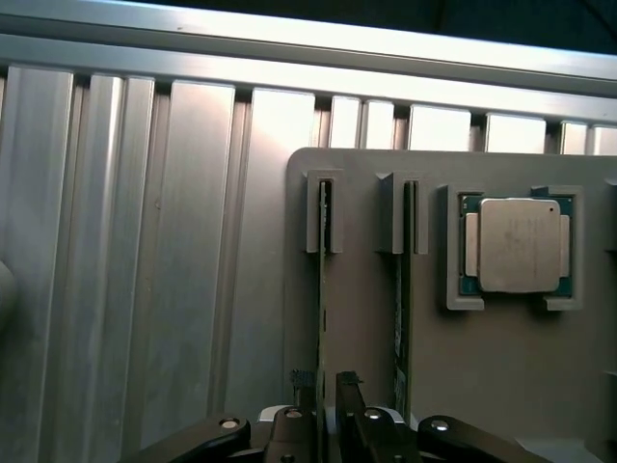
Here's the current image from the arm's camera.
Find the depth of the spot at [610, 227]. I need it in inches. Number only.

7.4

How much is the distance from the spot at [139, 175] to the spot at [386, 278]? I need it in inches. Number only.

5.2

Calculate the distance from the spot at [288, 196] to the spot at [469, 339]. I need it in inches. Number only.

4.4

